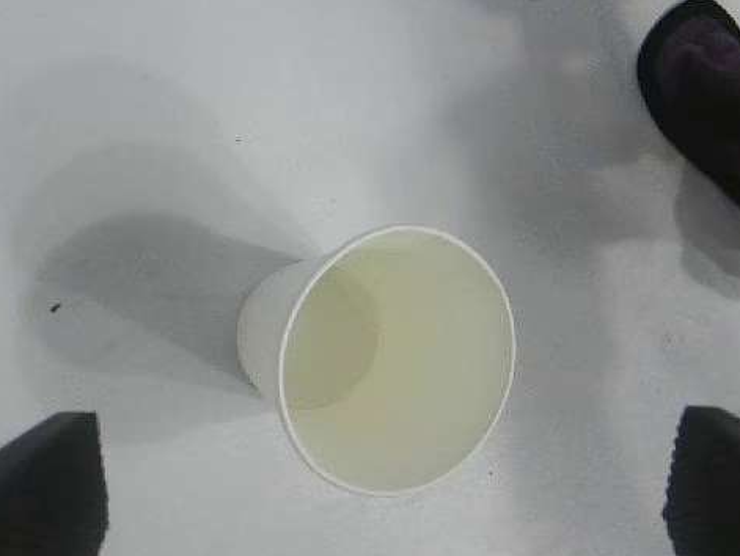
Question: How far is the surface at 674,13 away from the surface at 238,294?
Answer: 21.0 cm

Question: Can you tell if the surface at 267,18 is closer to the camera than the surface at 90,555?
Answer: nope

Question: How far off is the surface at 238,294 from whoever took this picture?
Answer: 26.3 cm

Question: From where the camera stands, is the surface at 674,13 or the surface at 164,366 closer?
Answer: the surface at 164,366

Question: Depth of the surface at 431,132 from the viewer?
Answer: 28.9 cm

